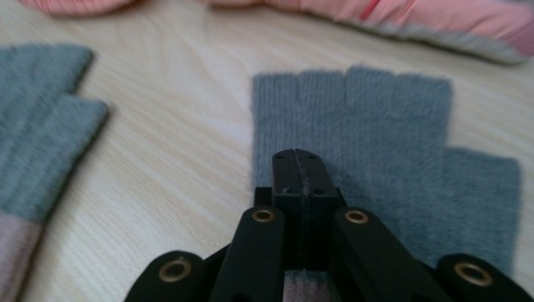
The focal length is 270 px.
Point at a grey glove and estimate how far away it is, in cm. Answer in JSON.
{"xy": [378, 126], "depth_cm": 11.2}
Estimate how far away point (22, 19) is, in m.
0.188
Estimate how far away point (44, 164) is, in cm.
13.0
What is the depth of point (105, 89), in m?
0.158
